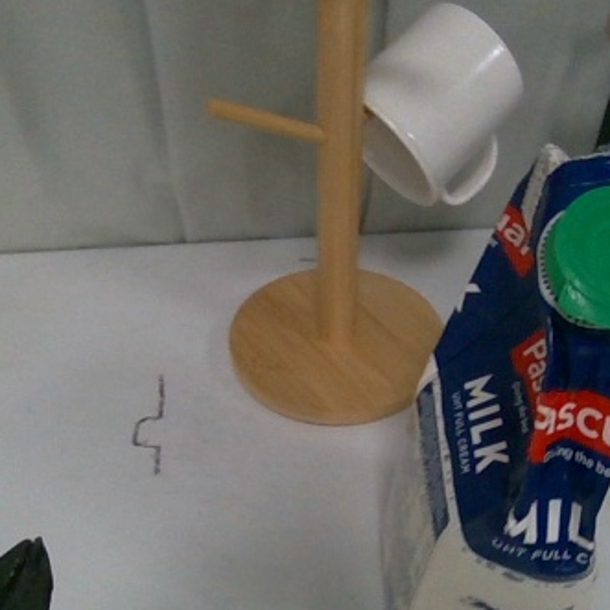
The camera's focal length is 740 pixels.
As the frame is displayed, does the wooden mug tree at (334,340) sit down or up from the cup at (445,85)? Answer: Down.
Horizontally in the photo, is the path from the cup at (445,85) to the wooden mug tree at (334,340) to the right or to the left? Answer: Left.
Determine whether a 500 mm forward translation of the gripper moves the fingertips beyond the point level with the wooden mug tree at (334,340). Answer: Yes.
